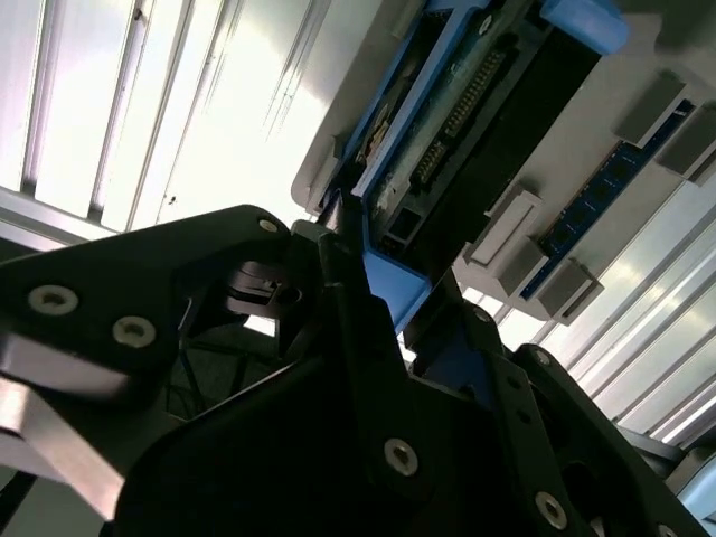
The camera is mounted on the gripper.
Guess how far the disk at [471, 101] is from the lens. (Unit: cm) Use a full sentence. The camera is separated from the disk at [471, 101] by 10.7 cm.
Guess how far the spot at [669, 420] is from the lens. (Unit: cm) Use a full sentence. The camera is separated from the spot at [669, 420] by 38.6 cm.
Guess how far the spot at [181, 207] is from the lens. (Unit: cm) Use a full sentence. The camera is separated from the spot at [181, 207] by 28.0 cm.
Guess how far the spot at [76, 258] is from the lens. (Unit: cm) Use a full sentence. The camera is separated from the spot at [76, 258] by 7.2 cm.
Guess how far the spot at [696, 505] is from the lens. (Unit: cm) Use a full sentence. The camera is separated from the spot at [696, 505] by 38.0 cm.
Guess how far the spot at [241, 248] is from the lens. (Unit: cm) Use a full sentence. The camera is separated from the spot at [241, 248] by 9.6 cm.
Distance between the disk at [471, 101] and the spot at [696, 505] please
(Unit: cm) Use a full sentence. As the crow flies, the disk at [471, 101] to the spot at [696, 505] is 45.4 cm.
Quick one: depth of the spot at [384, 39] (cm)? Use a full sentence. In this image, the depth of the spot at [384, 39] is roughly 23.0 cm.
